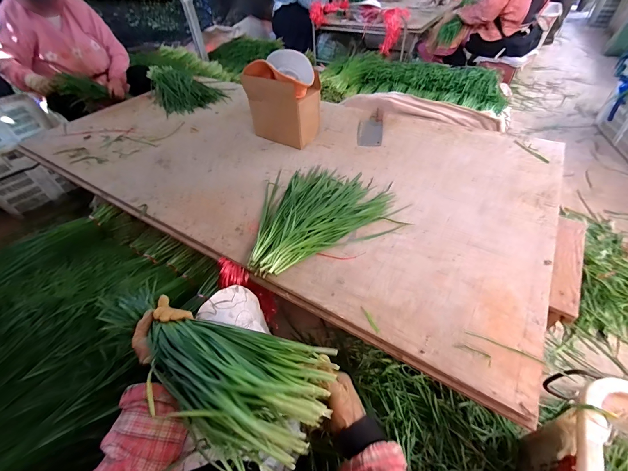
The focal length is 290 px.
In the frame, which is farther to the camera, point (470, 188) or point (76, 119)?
point (76, 119)

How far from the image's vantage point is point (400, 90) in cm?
165.5

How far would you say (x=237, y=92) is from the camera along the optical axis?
1.423 m

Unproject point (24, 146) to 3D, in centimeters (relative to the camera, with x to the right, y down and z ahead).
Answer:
(-110.2, -33.9, 110.1)

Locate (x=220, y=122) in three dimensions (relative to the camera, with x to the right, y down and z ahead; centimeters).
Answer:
(-38.9, -47.0, 120.5)

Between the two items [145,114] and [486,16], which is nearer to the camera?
[145,114]

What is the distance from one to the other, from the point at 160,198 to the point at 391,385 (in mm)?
829

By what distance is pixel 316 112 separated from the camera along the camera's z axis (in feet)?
3.303

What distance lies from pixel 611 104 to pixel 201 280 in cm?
223.0

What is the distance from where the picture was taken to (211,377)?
0.359 metres

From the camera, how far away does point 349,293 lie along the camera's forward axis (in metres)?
0.604

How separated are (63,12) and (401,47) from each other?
6.329 ft

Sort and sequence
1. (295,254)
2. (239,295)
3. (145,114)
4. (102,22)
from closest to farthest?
(239,295) < (295,254) < (145,114) < (102,22)

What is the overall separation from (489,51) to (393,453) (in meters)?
2.307

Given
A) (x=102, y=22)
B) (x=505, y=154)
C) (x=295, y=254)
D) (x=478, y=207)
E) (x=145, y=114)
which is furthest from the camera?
(x=102, y=22)

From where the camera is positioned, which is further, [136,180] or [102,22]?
[102,22]

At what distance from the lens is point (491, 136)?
0.981m

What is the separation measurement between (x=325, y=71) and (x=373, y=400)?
180.8 centimetres

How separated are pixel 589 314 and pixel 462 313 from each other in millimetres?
689

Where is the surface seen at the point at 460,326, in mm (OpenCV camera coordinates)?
(274, 170, 540)

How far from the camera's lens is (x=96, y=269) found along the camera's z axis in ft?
2.554

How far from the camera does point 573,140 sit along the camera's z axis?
1.655 meters

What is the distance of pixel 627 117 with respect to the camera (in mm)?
1464
